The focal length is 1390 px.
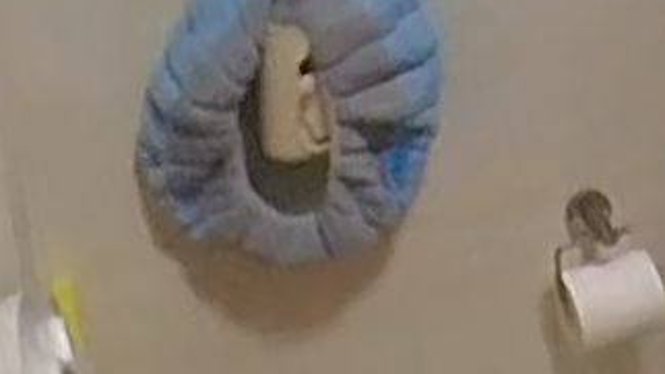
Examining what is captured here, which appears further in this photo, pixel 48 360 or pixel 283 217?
pixel 283 217

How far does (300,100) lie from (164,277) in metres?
0.345

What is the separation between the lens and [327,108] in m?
1.442

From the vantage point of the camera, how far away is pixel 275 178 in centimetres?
151.2

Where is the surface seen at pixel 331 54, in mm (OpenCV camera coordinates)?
(-1, -136, 1424)

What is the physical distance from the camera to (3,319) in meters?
1.157

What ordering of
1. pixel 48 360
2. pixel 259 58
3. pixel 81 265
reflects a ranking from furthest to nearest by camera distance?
pixel 81 265, pixel 259 58, pixel 48 360

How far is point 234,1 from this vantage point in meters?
1.359

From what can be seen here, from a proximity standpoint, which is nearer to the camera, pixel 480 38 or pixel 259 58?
pixel 259 58

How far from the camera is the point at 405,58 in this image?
4.813 feet

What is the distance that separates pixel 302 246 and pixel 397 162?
14.7cm

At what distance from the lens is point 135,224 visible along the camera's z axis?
1.593 meters

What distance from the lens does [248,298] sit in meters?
1.593

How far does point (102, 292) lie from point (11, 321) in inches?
18.63

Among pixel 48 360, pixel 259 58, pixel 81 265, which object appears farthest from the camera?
pixel 81 265

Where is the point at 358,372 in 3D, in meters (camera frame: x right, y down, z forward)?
(0.038, 0.269, 2.034)

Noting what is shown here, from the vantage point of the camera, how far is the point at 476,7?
157.5 cm

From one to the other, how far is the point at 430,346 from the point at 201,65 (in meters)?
0.769

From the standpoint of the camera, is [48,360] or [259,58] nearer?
[48,360]

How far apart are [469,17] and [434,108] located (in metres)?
0.127

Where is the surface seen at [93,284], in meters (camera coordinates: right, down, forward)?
(-0.271, 0.110, 1.616)

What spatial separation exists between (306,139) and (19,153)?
0.967ft

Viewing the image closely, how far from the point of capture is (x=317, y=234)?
1556 mm
